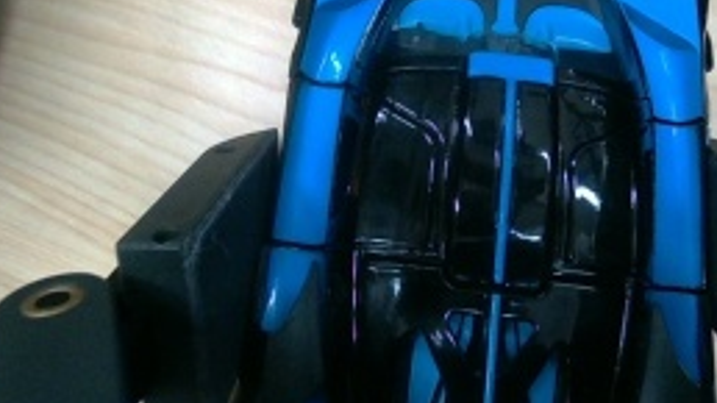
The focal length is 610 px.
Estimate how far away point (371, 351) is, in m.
0.074
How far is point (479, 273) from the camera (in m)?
0.074
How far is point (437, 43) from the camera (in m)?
0.082
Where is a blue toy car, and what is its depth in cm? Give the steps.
Location: (484, 309)
Edges: (284, 150), (704, 150)
Span in the image = 704 − 284 = 420 px
Physical span ≈ 5.5 cm
Depth = focal length × physical span ÷ span in the image = 610 × 5.5 ÷ 420 = 8.0 cm
